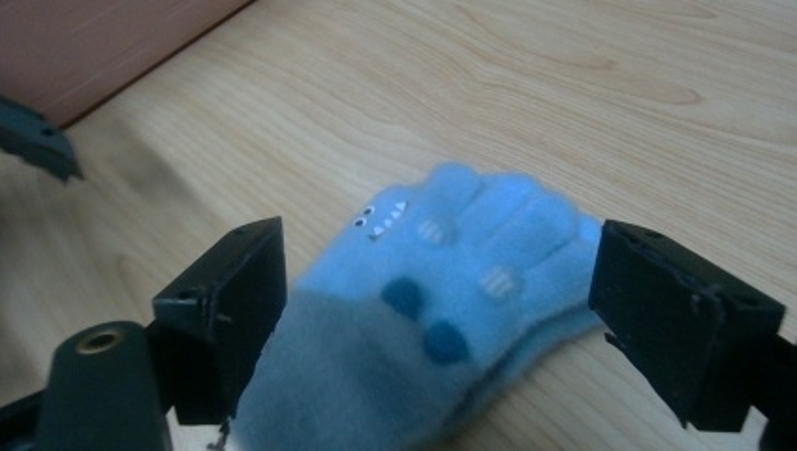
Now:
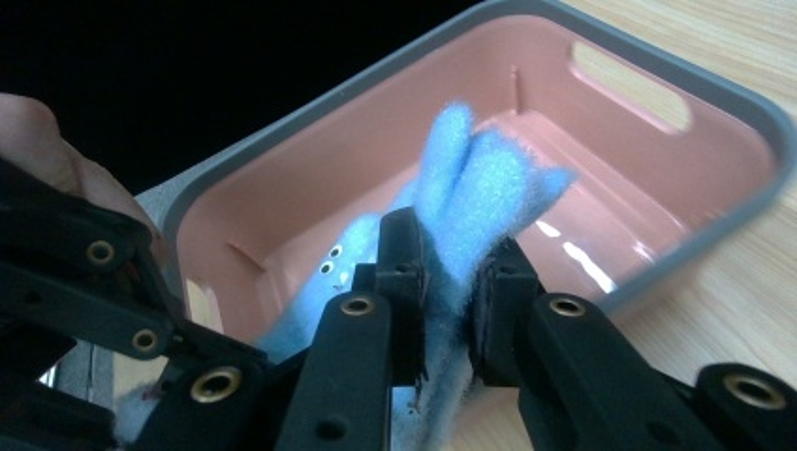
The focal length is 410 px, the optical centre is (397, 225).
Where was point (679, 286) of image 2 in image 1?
out of view
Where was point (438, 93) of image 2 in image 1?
out of view
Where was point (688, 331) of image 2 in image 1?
out of view
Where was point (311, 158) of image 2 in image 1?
out of view
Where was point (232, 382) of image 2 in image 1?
on the gripper
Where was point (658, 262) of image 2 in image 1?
out of view
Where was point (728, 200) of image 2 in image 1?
out of view
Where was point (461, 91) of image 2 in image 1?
out of view
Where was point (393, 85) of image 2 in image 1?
out of view
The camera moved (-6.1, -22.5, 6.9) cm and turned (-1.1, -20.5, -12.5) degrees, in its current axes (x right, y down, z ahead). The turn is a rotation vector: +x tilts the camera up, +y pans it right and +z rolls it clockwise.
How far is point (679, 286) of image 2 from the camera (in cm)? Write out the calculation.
In image 1: out of view, so can't triangulate
Depth by eye ≈ 21.4 cm
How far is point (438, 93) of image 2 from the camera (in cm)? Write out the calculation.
In image 1: out of view, so can't triangulate
Depth by eye ≈ 28.2 cm
